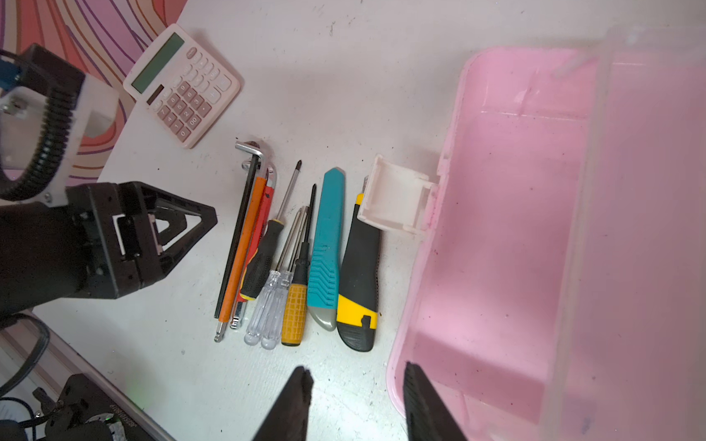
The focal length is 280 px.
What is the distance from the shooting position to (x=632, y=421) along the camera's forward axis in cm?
19.9

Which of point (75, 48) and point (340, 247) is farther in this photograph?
point (75, 48)

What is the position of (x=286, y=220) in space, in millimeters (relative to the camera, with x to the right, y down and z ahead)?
(-79, 0, 325)

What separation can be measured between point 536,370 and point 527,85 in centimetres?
22.2

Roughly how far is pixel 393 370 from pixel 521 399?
116 millimetres

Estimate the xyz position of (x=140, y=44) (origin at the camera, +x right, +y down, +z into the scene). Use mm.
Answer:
(-382, -298, 500)

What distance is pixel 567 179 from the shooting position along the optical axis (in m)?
0.25

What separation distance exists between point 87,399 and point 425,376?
444 millimetres

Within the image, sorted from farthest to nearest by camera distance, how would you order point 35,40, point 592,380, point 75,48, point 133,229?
point 75,48
point 35,40
point 592,380
point 133,229

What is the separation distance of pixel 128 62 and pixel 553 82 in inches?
25.16

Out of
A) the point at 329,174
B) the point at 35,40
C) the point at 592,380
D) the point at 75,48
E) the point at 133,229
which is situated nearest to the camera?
the point at 133,229

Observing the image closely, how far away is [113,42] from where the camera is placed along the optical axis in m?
0.47

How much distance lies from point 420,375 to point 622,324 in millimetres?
228

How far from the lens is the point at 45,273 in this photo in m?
0.15

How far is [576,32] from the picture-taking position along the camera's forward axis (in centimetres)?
28.2

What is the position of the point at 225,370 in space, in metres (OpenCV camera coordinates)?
(-0.138, 0.152, 0.300)

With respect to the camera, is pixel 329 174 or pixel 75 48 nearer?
pixel 329 174

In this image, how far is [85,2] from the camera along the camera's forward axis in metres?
0.42

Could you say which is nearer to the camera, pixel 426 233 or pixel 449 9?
pixel 426 233

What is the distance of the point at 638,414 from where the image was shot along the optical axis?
0.20 metres

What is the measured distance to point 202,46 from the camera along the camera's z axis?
0.44 m

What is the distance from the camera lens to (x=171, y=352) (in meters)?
0.32

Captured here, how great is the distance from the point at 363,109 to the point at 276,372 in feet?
0.94
